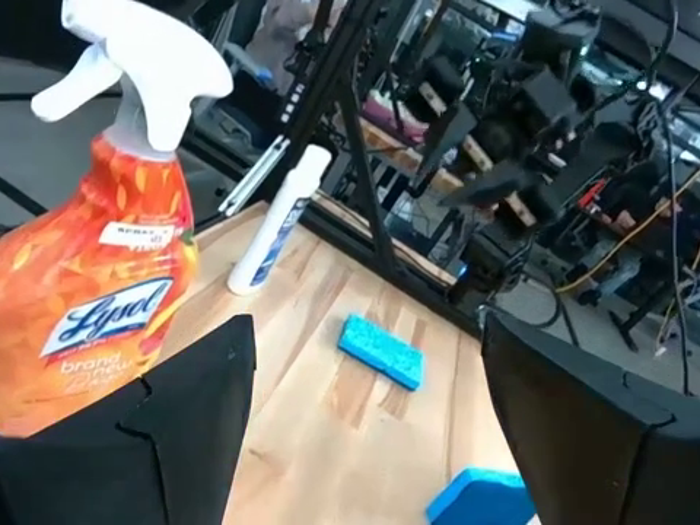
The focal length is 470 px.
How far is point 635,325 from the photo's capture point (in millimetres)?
4151

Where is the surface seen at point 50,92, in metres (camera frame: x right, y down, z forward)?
(-0.129, -0.073, 0.197)

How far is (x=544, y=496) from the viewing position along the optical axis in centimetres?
8.4

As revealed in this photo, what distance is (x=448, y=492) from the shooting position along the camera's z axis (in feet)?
1.315

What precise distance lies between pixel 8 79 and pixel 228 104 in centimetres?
127.0

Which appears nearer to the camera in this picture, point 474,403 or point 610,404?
point 610,404

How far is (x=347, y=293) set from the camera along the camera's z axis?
65.5 cm

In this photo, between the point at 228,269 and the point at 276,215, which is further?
the point at 228,269

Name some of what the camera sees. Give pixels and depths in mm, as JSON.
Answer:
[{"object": "orange spray bottle", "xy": [89, 293], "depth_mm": 242}]

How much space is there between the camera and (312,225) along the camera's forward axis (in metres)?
0.756

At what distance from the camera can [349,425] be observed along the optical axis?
1.487 feet

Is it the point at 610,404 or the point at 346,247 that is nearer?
the point at 610,404

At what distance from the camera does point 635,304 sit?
4.252m

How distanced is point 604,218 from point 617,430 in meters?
4.526

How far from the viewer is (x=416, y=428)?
19.75 inches

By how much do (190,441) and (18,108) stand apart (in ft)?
9.309

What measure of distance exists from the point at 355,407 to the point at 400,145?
1.376 meters

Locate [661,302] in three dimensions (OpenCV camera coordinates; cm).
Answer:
(265.0, 34.2, 410.6)
